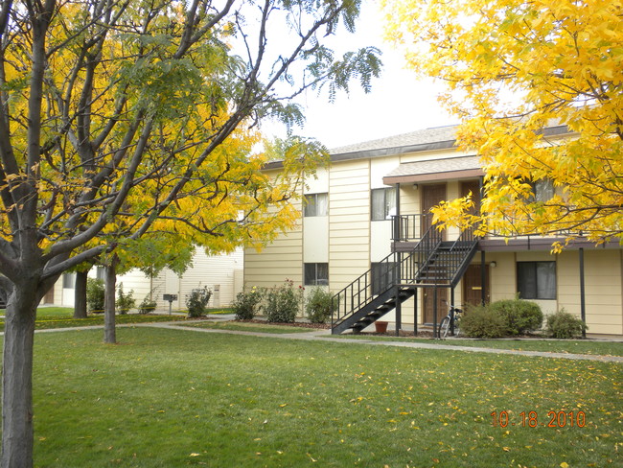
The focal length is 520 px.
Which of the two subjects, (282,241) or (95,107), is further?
(282,241)

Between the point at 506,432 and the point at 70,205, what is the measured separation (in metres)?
4.88

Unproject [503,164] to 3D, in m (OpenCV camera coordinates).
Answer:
(2.12, -0.77, 5.73)

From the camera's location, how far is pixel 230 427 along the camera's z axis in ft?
19.2

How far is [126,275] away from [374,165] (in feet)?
50.5

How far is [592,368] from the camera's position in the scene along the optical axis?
902cm

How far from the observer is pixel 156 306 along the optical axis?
26.4 meters

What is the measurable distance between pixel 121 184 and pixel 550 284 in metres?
15.1

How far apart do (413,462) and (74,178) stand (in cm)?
391

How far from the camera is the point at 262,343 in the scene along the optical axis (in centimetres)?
1275

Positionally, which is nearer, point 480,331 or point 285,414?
point 285,414

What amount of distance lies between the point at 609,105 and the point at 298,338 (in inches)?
427

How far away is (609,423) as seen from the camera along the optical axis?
231 inches

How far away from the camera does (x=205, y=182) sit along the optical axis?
478cm

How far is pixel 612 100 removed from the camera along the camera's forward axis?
15.0 feet

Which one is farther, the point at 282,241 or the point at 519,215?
the point at 282,241

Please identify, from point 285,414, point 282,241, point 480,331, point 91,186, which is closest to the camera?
point 91,186

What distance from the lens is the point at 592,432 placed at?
5559 mm

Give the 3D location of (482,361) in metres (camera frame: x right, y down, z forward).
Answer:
(3.26, 2.42, 9.91)

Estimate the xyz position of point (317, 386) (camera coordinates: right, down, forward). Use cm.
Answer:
(9, 227, 775)

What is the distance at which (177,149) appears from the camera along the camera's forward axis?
14.5 ft

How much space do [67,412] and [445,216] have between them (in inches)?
209

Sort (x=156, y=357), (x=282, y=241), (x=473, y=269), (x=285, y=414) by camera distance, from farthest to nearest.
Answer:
(x=282, y=241) → (x=473, y=269) → (x=156, y=357) → (x=285, y=414)
